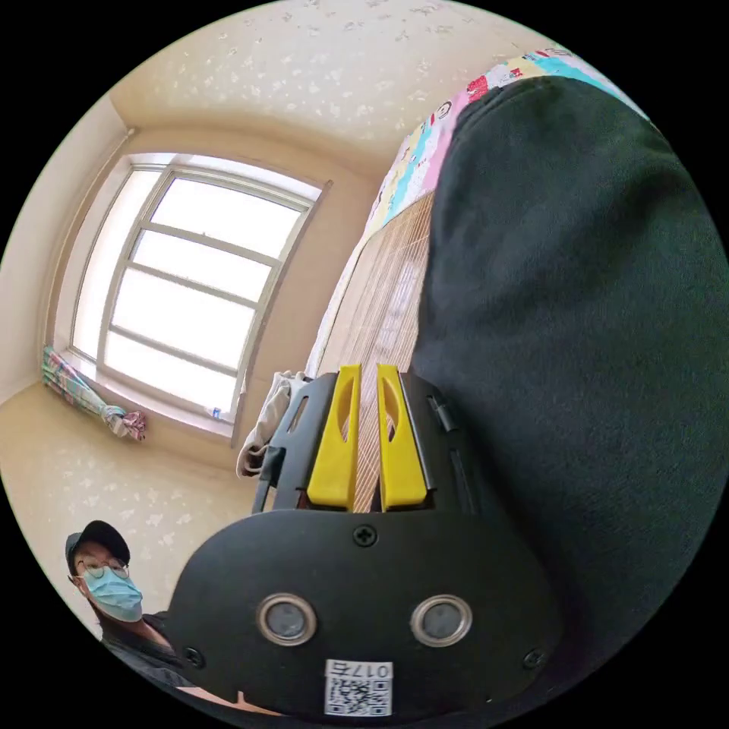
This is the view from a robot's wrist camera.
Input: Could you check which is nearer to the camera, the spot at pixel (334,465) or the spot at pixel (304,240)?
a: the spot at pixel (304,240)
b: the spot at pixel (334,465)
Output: b
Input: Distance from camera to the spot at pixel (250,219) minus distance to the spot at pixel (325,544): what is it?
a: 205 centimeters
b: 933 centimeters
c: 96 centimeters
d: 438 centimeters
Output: c
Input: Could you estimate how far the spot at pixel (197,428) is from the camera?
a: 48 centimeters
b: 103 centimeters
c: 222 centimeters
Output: b
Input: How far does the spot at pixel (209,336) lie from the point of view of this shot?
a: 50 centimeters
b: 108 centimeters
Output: b
